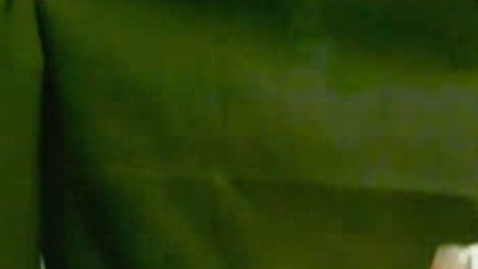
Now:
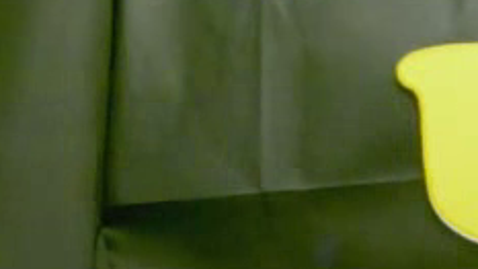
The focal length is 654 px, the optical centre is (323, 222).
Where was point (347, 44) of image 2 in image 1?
out of view
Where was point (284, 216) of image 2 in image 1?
out of view
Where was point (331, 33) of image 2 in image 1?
out of view
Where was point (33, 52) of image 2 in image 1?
out of view
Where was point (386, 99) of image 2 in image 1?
out of view
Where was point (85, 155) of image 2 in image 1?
out of view
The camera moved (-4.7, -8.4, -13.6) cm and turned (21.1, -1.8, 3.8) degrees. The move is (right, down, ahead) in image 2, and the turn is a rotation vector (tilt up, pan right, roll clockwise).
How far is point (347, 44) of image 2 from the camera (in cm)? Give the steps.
Match in image 1: out of view, so can't triangulate
Depth ≈ 100.8 cm
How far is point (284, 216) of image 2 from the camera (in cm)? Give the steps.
Match in image 1: out of view, so can't triangulate
Depth ≈ 101.8 cm
